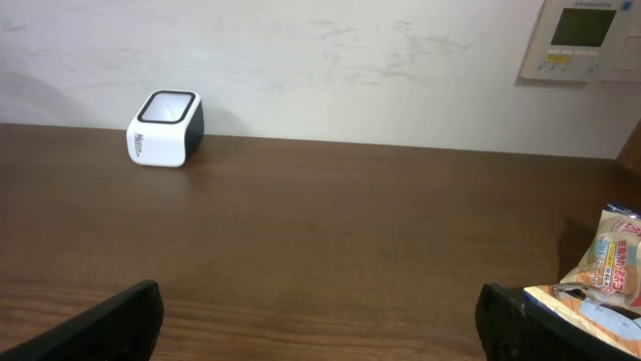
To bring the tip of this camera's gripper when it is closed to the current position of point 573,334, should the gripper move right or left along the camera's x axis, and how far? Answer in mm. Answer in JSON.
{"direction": "right", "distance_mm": 51}

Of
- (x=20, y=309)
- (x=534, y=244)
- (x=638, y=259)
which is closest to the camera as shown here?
(x=20, y=309)

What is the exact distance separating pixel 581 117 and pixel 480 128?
0.592 feet

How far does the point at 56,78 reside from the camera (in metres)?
0.595

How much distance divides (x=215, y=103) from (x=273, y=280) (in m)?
0.405

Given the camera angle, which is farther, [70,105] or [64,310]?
[70,105]

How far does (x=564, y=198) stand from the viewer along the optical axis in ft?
1.595

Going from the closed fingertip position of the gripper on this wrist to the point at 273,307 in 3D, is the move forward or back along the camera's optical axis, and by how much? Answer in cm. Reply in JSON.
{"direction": "forward", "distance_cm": 19.8}

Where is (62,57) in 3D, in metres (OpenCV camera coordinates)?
(-0.458, -0.218, 0.577)

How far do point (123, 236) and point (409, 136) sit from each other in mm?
499

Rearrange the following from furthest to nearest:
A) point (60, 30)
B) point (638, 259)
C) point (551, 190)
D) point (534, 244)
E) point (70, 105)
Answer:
point (70, 105) → point (60, 30) → point (551, 190) → point (534, 244) → point (638, 259)

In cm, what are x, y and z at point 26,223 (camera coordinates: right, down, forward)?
(-34.4, 5.2, 38.0)

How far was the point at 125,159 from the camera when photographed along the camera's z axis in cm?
52.6

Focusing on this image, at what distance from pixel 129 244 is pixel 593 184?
2.252 ft

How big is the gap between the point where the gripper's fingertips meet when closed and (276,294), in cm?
22.8

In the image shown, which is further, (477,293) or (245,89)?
(245,89)

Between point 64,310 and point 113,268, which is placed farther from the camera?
point 113,268

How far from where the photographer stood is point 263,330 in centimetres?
27.2

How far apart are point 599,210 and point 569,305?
0.276 m

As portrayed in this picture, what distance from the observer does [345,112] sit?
611mm

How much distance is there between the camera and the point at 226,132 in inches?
25.17

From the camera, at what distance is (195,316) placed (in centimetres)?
28.1

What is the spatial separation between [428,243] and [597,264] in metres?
0.161

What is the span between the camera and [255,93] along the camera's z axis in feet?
1.968

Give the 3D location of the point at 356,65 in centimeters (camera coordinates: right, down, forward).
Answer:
(6.8, -19.9, 57.0)

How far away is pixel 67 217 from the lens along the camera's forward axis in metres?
0.393

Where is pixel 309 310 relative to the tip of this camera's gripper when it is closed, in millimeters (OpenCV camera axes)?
(-7, 83, 198)
